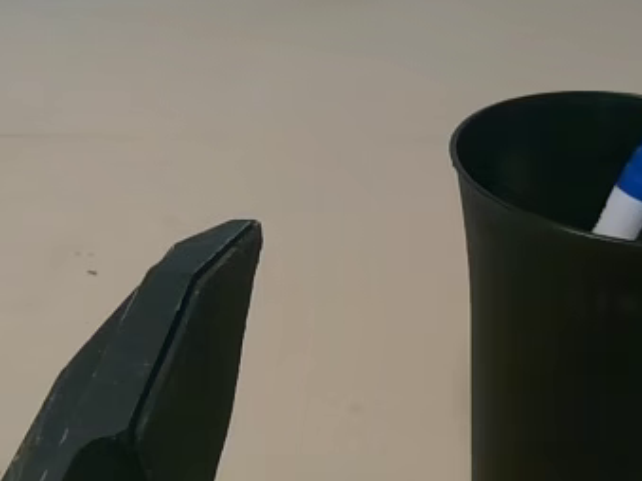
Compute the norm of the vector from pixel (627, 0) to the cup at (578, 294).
Around 27.2 in.
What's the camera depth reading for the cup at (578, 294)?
Around 5.9 in.
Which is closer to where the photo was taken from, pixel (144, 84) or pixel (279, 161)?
Pixel (279, 161).
